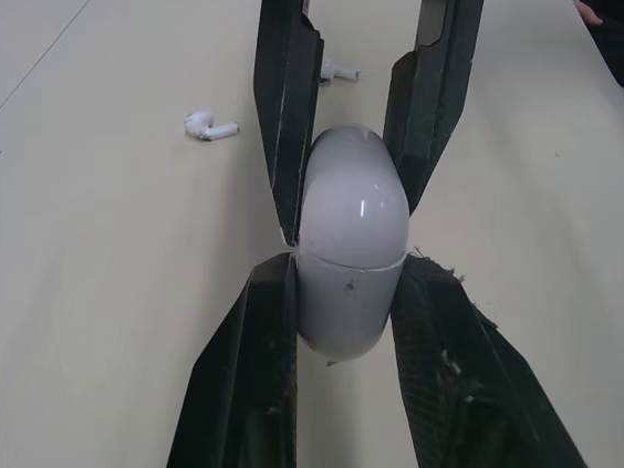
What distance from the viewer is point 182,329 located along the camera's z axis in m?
0.178

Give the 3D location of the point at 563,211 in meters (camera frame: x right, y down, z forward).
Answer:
(0.122, -0.011, 0.209)

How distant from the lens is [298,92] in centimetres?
9.4

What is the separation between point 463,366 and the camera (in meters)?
0.063

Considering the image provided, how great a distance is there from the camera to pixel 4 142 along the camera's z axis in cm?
26.0

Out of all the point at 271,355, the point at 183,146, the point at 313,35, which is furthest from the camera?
the point at 183,146

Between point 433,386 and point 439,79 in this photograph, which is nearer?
point 433,386

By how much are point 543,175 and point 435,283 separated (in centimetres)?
18.3

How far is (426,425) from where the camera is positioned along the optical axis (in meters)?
0.071

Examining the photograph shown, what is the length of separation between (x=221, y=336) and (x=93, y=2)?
0.412m

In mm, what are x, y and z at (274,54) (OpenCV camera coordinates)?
(-8, -40, 95)

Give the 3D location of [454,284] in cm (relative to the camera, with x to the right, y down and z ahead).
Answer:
(2.4, 0.9, 7.4)

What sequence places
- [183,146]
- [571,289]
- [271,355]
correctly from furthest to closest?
[183,146]
[571,289]
[271,355]

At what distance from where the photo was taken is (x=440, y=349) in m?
0.065

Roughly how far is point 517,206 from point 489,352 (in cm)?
16.6

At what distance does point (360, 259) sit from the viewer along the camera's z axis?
0.249ft

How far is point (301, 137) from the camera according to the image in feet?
0.312

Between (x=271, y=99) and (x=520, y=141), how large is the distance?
0.627 ft

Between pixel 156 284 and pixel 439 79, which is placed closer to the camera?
pixel 439 79

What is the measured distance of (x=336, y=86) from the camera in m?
0.270

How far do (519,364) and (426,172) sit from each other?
0.151 feet

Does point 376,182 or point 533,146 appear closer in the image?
point 376,182

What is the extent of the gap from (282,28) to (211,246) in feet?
0.424
